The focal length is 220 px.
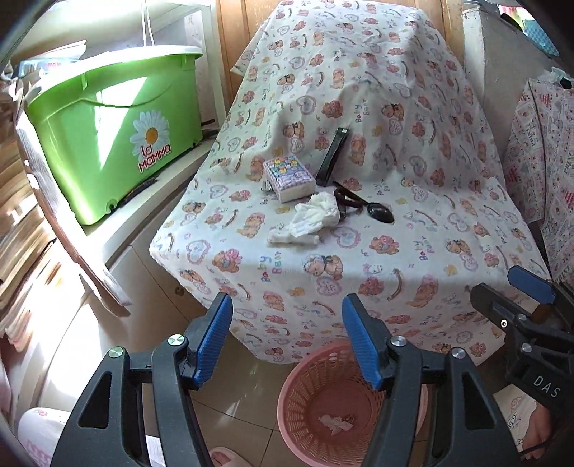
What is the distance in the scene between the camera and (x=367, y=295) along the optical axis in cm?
20.3

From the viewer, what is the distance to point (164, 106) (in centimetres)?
35.0

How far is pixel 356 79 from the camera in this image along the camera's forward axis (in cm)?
26.9

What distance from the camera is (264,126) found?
14.06 inches

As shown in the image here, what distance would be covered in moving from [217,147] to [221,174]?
113 mm

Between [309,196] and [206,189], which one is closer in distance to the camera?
[309,196]

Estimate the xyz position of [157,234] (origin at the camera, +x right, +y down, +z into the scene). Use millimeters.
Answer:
(-182, -7, 275)

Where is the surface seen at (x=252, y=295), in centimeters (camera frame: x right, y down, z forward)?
(-4.0, 6.7, 25.8)

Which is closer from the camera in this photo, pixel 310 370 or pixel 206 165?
pixel 310 370

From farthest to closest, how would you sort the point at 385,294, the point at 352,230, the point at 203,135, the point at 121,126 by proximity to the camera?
the point at 203,135
the point at 121,126
the point at 352,230
the point at 385,294

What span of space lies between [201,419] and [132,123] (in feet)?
2.262

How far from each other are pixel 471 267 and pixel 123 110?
0.554 metres

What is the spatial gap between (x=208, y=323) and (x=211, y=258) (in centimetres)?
15.4

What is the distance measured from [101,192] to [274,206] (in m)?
0.299

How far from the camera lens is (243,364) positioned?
0.522 m

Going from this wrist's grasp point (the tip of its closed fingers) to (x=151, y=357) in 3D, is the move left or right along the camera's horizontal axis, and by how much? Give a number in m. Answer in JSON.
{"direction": "left", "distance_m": 0.048}

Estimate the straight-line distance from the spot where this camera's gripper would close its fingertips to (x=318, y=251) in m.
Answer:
0.102

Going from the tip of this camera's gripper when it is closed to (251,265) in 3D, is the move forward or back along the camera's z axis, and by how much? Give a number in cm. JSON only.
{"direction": "forward", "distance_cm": 9.0}

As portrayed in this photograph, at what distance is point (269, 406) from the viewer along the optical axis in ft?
1.419

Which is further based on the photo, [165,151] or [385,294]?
[165,151]

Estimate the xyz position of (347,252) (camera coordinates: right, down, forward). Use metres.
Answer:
(0.064, 0.012, 0.220)

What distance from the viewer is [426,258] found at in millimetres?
200

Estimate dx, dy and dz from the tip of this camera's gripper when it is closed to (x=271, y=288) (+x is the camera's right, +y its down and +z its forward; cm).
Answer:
(-1.5, 1.7, 10.2)

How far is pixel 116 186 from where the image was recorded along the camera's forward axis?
0.978 feet

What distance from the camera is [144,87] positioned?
0.276m

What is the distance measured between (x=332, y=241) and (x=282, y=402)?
0.851 feet

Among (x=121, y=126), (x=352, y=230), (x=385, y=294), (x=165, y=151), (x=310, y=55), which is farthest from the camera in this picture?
(x=165, y=151)
